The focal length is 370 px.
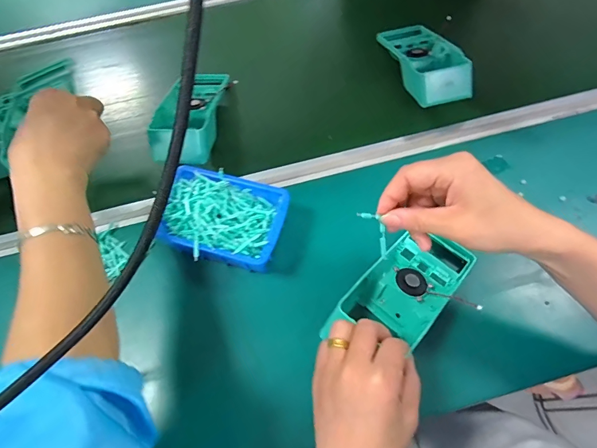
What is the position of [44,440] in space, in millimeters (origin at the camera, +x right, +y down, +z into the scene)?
(-138, 118, 202)

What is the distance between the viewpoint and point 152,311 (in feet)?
1.395

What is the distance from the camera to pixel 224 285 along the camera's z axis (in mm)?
428

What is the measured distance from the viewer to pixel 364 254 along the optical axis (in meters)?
0.450

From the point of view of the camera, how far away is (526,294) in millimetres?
415

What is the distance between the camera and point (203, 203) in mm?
411

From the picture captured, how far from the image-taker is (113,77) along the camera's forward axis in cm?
69.5

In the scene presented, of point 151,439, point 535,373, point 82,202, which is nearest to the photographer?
point 151,439

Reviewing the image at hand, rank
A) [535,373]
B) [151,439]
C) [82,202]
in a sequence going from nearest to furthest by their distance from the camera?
1. [151,439]
2. [82,202]
3. [535,373]

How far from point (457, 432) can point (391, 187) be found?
0.360 m

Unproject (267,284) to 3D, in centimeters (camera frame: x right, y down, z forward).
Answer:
(-3.5, 7.0, 42.8)

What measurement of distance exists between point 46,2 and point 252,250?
0.827 metres

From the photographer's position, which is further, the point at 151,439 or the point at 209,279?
the point at 209,279

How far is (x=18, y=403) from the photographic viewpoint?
209 millimetres

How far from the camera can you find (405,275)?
40.9 centimetres

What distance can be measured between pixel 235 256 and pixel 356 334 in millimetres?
154

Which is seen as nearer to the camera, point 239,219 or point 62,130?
point 62,130

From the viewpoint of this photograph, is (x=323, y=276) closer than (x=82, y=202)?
No

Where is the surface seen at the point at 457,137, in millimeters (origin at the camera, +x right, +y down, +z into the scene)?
(218, -119, 509)

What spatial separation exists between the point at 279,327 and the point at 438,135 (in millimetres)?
334

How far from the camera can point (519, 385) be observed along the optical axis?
0.370m

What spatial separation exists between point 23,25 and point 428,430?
42.65 inches

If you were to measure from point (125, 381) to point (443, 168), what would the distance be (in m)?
0.280
